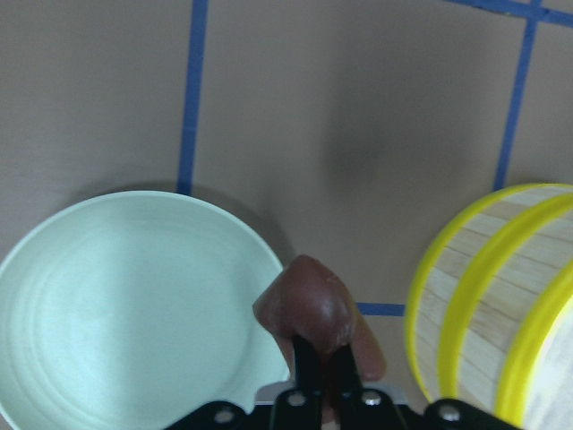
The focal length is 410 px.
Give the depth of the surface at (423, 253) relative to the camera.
Somewhere near 33 centimeters.
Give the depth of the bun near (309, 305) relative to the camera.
Somewhere near 16 centimeters.
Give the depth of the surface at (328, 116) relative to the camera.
Somewhere near 30 centimeters.
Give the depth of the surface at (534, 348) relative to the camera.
Somewhere near 22 centimeters.
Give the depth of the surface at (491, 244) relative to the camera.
Somewhere near 27 centimeters.
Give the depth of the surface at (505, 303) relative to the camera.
Somewhere near 24 centimeters.
